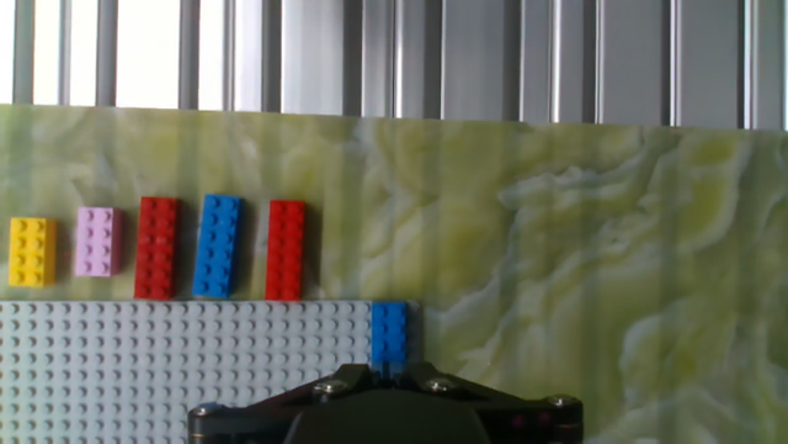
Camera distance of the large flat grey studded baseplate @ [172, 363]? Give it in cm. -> 27 cm.
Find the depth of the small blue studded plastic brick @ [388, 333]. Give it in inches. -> 10 in.
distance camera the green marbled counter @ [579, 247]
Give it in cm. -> 28 cm.
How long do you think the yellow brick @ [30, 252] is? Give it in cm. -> 3 cm.
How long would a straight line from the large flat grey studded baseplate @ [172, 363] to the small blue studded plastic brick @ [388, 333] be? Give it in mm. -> 105 mm.
